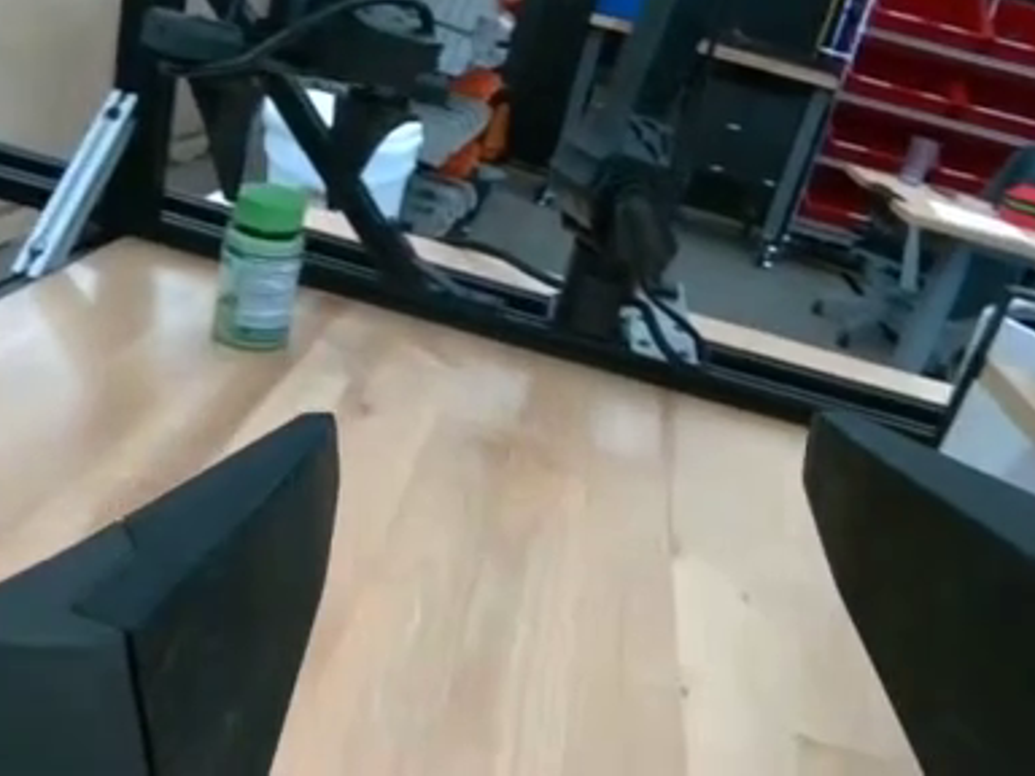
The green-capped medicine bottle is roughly 2 inches across.
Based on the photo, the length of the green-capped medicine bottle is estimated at 4 inches.
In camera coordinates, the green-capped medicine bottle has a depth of 21 inches.
